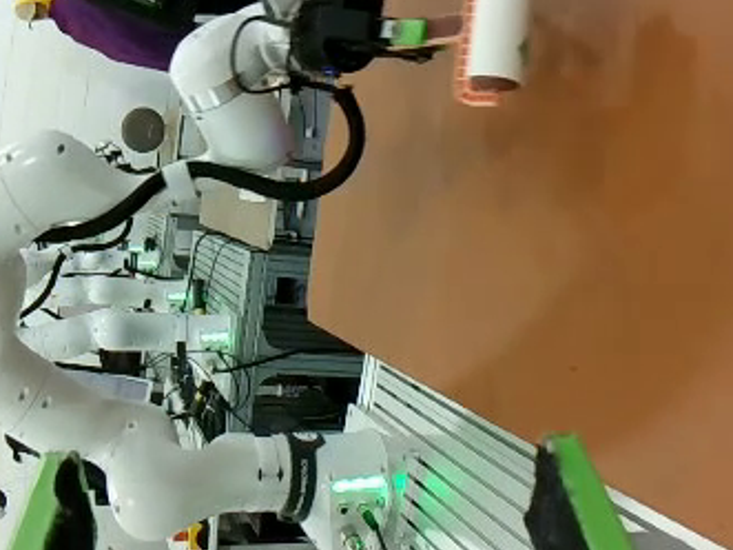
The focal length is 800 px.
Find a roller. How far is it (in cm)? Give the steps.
Pixel: (490, 65)
Opposite edges: (464, 21), (528, 29)
Size in the image = sqrt((528 - 464)**2 + (29 - 21)**2) = 64 px
Real size ~ 5.2 cm
Depth = focal length * real size / size in the image = 800 * 5.2 / 64 = 65.0 cm
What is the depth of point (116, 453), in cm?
98.3
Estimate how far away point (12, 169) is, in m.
0.81
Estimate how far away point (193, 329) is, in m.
2.30
